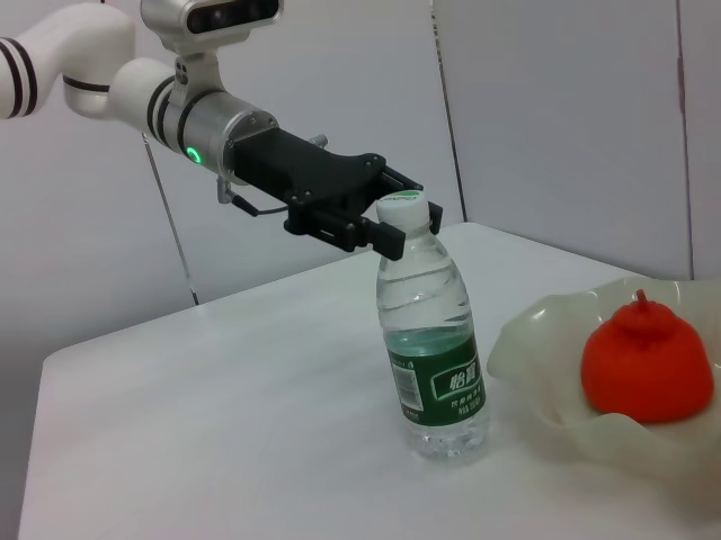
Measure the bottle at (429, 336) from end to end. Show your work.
Physical size ~ 19.1 cm
Edge pixels: (401, 193), (453, 456)
Apparent size = sqrt((453 - 401)**2 + (456 - 193)**2) = 268 px
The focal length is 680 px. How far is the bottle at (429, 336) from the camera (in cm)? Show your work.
Distance = focal length * physical size / apparent size = 680 * 19.1 / 268 = 48.5 cm
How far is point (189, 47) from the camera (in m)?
0.46
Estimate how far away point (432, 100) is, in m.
0.96
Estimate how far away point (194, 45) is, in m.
0.46
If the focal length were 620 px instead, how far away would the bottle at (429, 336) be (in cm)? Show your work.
Distance = focal length * physical size / apparent size = 620 * 19.1 / 268 = 44.2 cm
